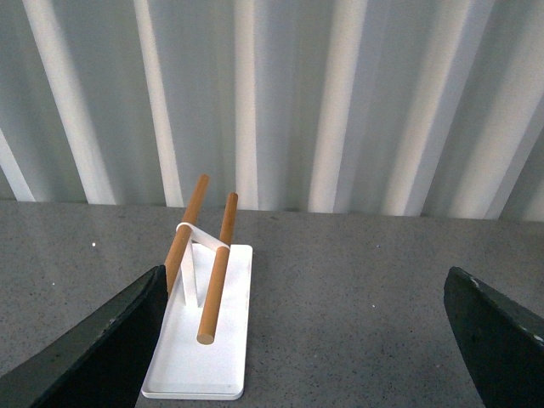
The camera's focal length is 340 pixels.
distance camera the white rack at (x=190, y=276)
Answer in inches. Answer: The camera is 16.5 in from the white rack at (x=190, y=276).
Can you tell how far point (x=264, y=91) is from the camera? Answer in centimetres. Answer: Maybe 54.6 cm.
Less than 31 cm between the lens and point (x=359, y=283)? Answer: no
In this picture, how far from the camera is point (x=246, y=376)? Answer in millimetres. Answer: Roughly 377 mm.
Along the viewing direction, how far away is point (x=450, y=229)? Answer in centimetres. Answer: About 65.7 cm from the camera.
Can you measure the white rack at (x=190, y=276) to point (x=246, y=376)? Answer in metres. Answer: My estimate is 0.133 m.
